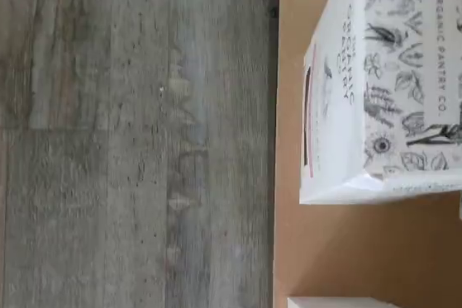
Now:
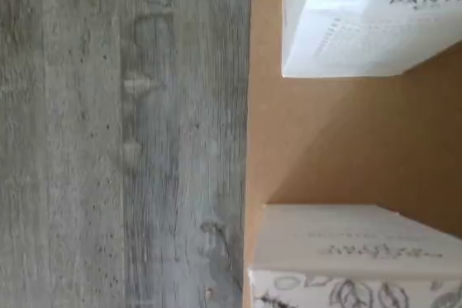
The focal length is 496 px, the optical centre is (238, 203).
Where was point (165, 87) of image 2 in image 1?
[201, 205]
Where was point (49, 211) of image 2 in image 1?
[103, 304]
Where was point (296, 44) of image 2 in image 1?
[324, 193]
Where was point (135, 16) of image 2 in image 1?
[179, 152]
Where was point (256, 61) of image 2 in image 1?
[280, 192]
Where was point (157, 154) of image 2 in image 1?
[193, 256]
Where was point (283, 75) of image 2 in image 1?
[300, 202]
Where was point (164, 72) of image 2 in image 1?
[201, 193]
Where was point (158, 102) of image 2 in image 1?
[195, 216]
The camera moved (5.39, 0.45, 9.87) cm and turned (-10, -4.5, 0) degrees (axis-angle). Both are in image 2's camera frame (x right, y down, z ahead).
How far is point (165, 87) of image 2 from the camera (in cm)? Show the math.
Match in image 1: (201, 205)
Lens distortion: small
Corrected for the turn = (201, 205) rotated by (10, 4.5, 0) degrees = (240, 118)
Shift in x = 240 - 165 = 75 px
Pixels from centre = 240 - 238 = 2 px
Depth = (focal length * move right - pixels from centre * move ahead) / shift = (496 * 5.39 - 2 * 9.87) / 75 = (2673.44 - 19.74) / 75 = 2653.7 / 75 = 35.4 cm
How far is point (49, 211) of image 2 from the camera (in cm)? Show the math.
Match in image 1: (103, 304)
Lens distortion: small
Corrected for the turn = (103, 304) rotated by (10, 4.5, 0) degrees = (146, 215)
Shift in x = 146 - 49 = 97 px
Pixels from centre = 146 - 238 = -92 px
Depth = (focal length * move right - pixels from centre * move ahead) / shift = (496 * 5.39 - (-92) * 9.87) / 97 = (2673.44 - (-908.04)) / 97 = 3581.48 / 97 = 36.9 cm
